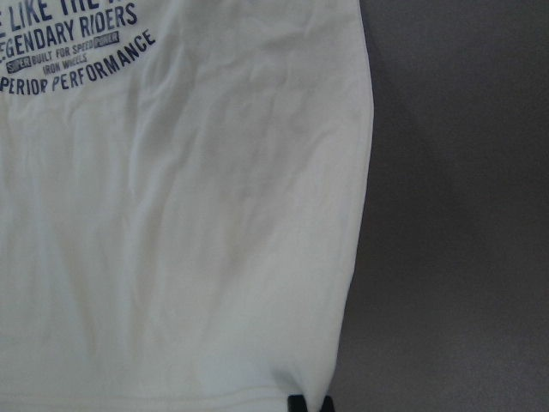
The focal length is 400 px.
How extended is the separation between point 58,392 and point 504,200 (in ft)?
1.041

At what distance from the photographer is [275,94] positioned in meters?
0.230

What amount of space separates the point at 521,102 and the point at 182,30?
0.635 feet

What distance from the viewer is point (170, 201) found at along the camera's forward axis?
0.819ft

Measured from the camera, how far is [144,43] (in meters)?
0.246

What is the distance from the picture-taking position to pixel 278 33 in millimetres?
227

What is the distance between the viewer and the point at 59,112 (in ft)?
0.864

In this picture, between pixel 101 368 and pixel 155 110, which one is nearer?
pixel 155 110

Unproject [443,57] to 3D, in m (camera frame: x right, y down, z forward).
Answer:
(0.089, -0.078, 0.211)

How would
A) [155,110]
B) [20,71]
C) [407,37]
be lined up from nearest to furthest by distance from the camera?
[407,37], [155,110], [20,71]

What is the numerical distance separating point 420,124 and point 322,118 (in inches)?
2.11

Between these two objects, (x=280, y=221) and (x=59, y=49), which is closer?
(x=280, y=221)

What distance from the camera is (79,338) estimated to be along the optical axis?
10.85 inches

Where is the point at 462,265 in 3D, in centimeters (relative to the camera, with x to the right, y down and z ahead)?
(10.3, 3.3, 21.7)

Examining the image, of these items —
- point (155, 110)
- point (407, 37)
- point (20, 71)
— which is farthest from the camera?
point (20, 71)

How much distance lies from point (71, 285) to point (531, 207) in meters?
0.287

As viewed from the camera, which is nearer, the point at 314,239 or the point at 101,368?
the point at 314,239

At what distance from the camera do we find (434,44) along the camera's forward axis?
0.211 metres

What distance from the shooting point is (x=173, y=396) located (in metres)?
0.263

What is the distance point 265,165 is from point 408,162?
3.19 inches

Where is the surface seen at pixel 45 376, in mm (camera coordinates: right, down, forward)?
(-165, 124, 284)

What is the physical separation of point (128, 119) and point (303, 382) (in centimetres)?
18.6

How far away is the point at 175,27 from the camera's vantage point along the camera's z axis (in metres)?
0.240
